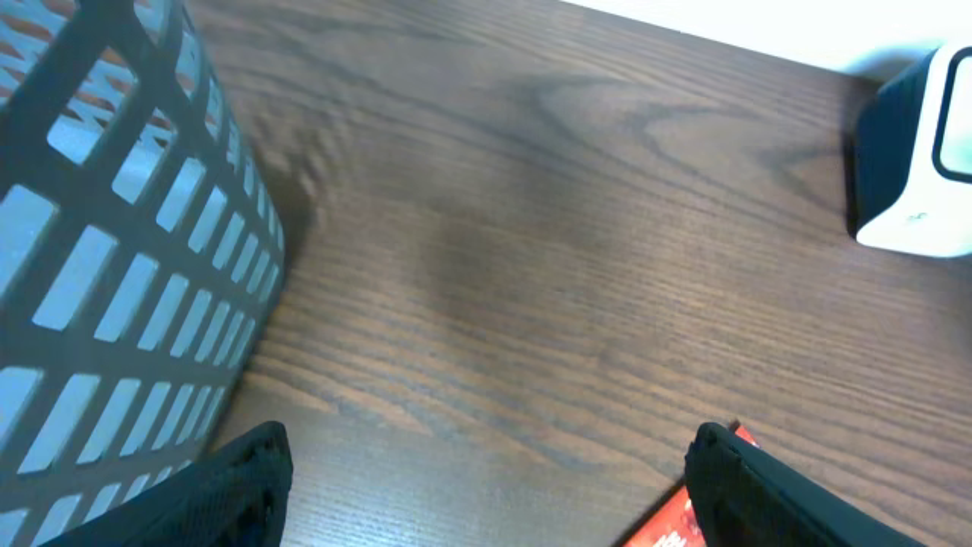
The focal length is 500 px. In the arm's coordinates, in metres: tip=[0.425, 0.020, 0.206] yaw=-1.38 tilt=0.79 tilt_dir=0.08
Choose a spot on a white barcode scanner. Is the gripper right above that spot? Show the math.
White barcode scanner: at (913, 151)
Spot straight below the gripper: (448, 441)
Gap right in the picture ≈ 0.287 m
Gap up in the picture ≈ 0.176 m
Picture right, in the arm's axes = (cos(yaw), sin(yaw)) = (cos(-1.38), sin(-1.38)) = (0.190, -0.982)
Picture up, in the arm's axes = (-sin(yaw), cos(yaw)) = (0.982, 0.190)
Move = gap right * picture right + gap up * picture up = 0.287 * (0.190, -0.982) + 0.176 * (0.982, 0.190) = (0.227, -0.248) m
Goal = tip + move = (0.425, 0.020) + (0.227, -0.248) = (0.652, -0.228) m
Distance to move = sqrt(0.227^2 + (-0.248)^2) = 0.336 m
Lined up (within 0.02 m)? 0.336 >= 0.02, so no
